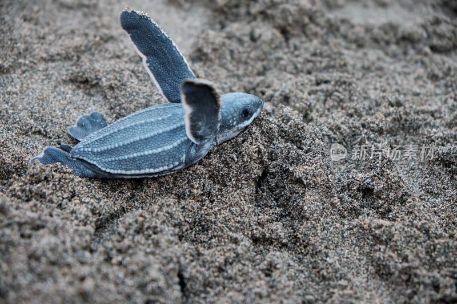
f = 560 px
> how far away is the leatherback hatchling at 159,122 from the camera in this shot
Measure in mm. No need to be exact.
230 millimeters
